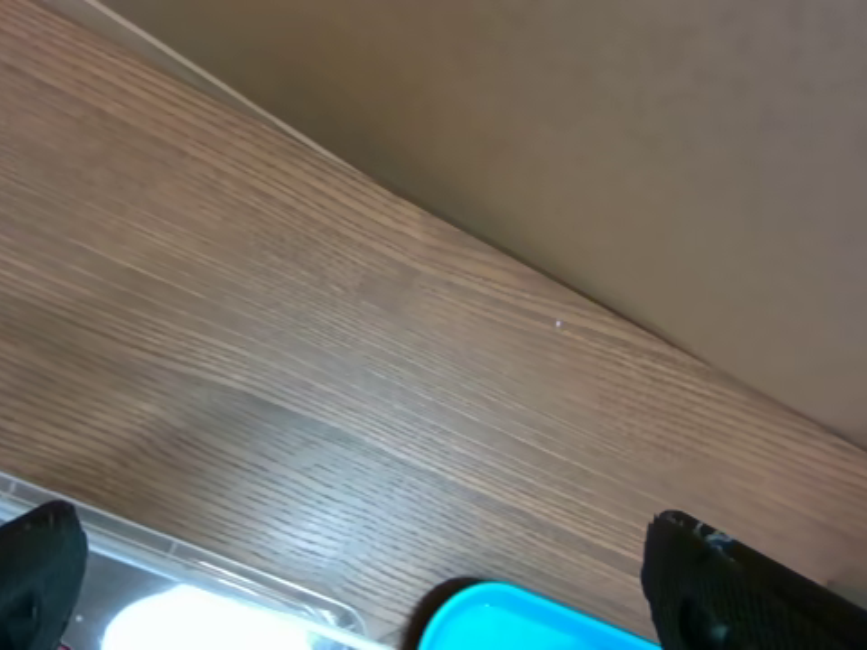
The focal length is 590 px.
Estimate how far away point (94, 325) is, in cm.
32.8
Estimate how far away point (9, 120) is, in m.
0.34
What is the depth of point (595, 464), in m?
0.40
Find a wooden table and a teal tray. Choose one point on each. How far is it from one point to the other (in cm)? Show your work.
Wooden table: at (239, 309), depth ≈ 35.6 cm
Teal tray: at (512, 620), depth ≈ 35.3 cm
Offset in the image plane ≈ 25.0 cm
Depth offset = 35.6 − 35.3 = 0.3 cm
Distance = √(offset in the image plane² + depth offset²) = √(25.0² + 0.3²) = 25.0 cm
